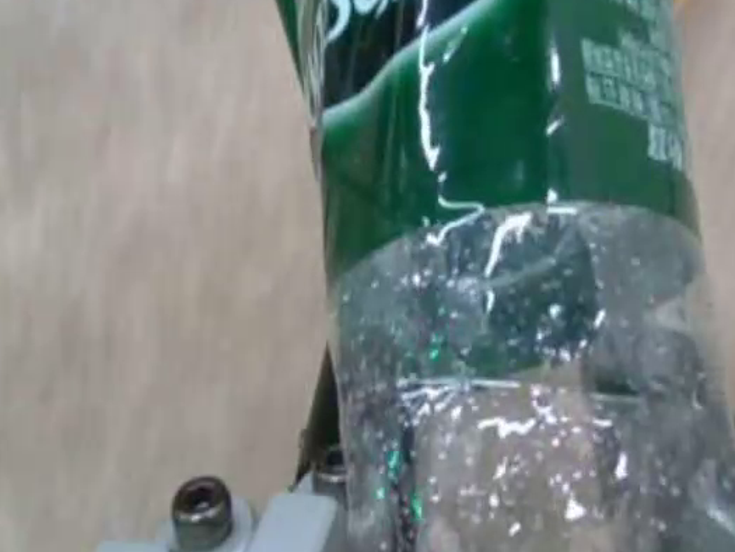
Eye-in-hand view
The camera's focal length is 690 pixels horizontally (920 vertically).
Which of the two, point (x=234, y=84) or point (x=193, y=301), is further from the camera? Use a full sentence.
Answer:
In terms of distance to the camera, between point (x=234, y=84) and point (x=193, y=301) the larger belongs to point (x=234, y=84).
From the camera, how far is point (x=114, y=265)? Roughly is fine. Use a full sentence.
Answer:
Seen from the camera, point (x=114, y=265) lies at a depth of 8 inches.
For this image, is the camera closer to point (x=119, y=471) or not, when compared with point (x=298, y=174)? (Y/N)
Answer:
Y
